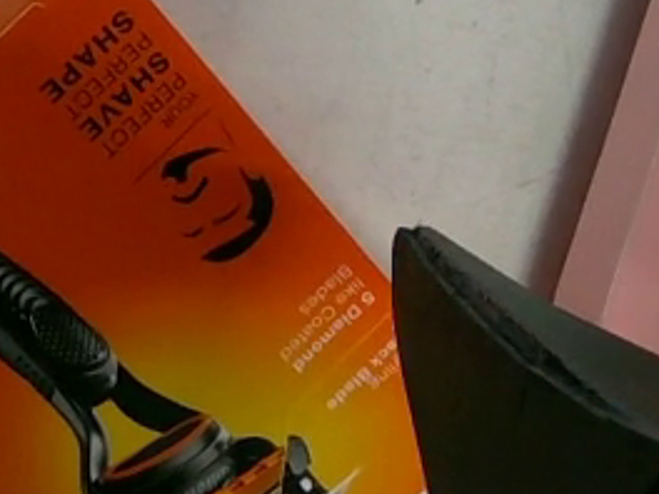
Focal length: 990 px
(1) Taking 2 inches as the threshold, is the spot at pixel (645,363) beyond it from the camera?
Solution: yes
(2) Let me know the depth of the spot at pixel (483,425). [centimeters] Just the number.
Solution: 11.1
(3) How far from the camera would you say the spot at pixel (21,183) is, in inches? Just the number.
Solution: 6.3
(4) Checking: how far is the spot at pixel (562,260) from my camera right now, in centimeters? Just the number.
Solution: 27.0
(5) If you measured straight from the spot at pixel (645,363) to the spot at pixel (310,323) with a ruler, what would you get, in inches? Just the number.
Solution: 4.3
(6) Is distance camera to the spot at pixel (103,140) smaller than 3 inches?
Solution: no
